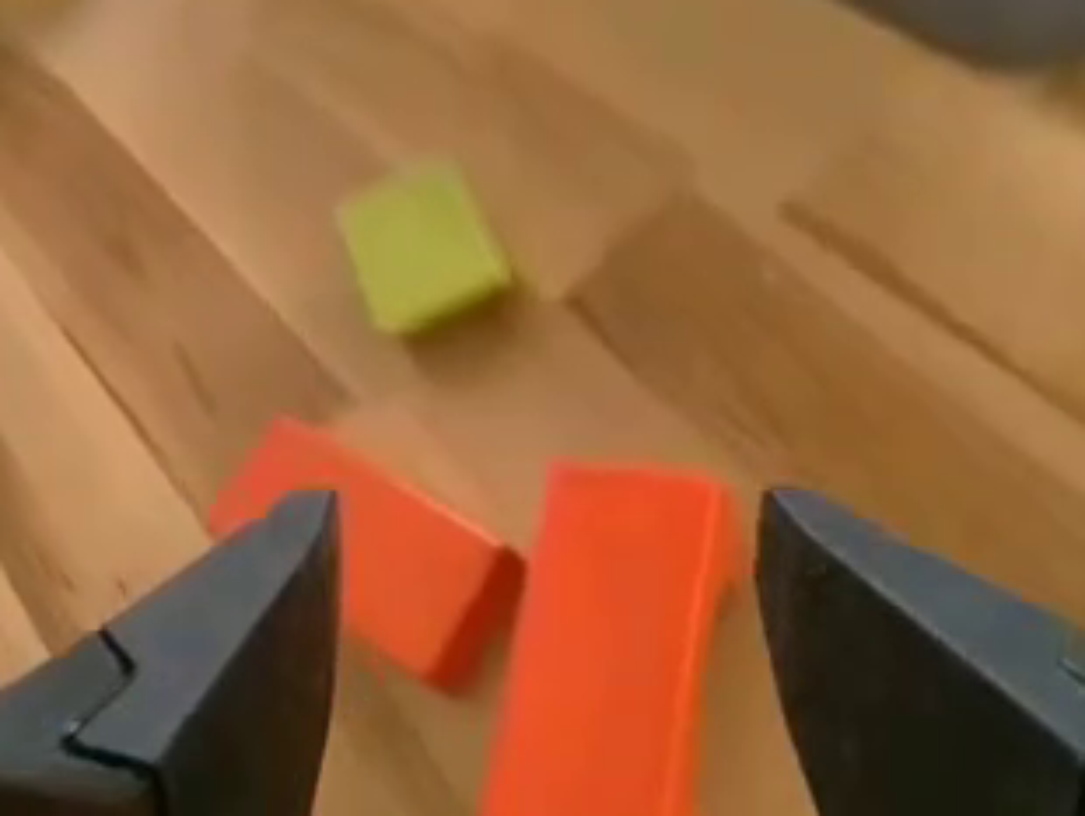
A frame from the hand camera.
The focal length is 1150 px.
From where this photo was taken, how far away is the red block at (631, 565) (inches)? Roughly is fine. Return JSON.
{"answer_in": 7}
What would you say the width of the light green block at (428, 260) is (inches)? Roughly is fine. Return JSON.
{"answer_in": 1}
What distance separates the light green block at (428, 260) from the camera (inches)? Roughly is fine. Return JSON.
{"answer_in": 9}
